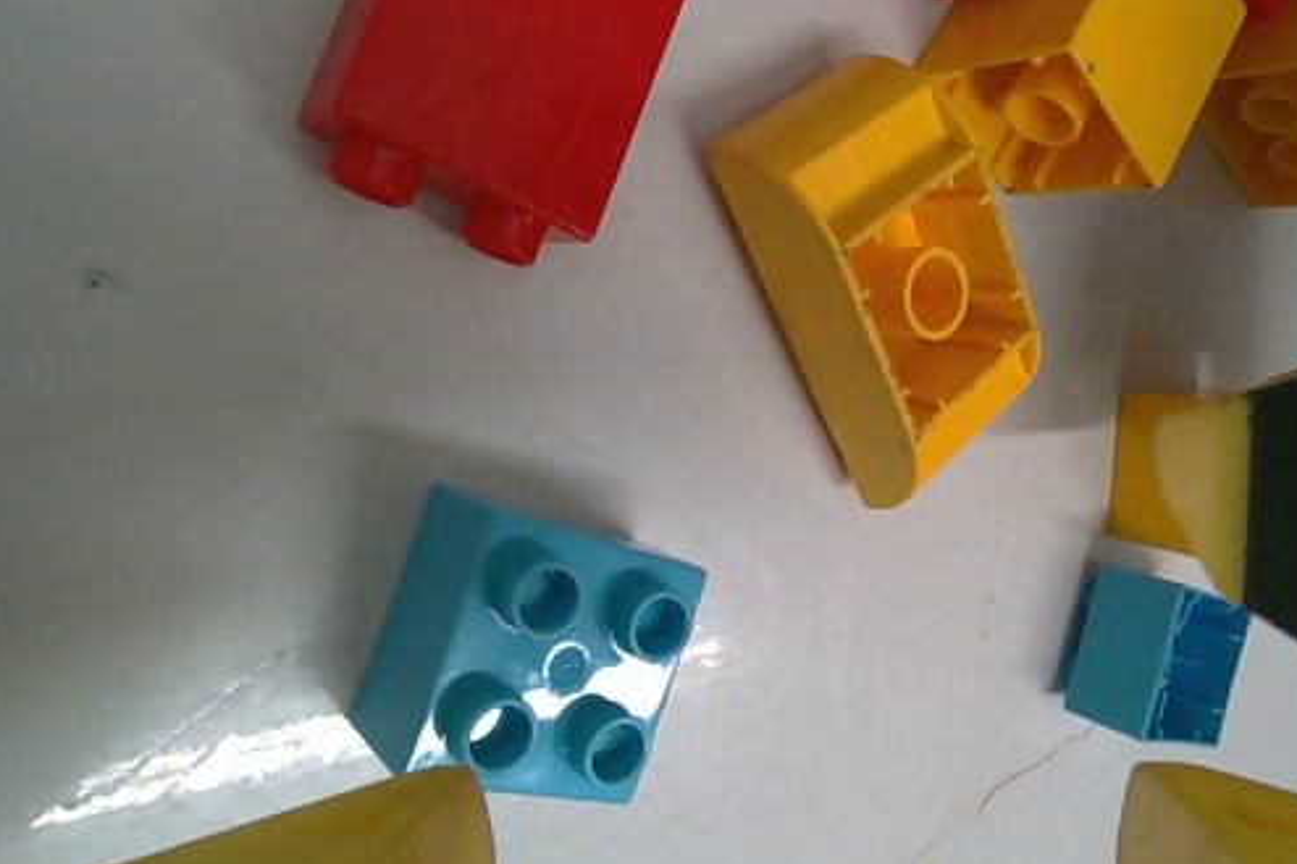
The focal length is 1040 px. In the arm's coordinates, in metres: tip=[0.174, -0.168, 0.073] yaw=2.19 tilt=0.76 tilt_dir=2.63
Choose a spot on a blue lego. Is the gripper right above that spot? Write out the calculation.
Blue lego: at (529, 681)
Going straight down, the gripper lands at: (584, 689)
Gap right in the picture ≈ -0.007 m
Gap up in the picture ≈ 0.002 m
Picture right, in the arm's axes = (cos(yaw), sin(yaw)) = (cos(2.19), sin(2.19)) = (-0.580, 0.814)
Picture up, in the arm's axes = (-sin(yaw), cos(yaw)) = (-0.814, -0.580)
Move = gap right × picture right + gap up × picture up = -0.007 × (-0.580, 0.814) + 0.002 × (-0.814, -0.580) = (0.002, -0.007) m
Target = tip + move = (0.174, -0.168) + (0.002, -0.007) = (0.176, -0.175) m
Length of the move = √(0.002² + (-0.007)²) = 0.007 m
Lined up (within 0.02 m)? 0.007 < 0.02, so yes
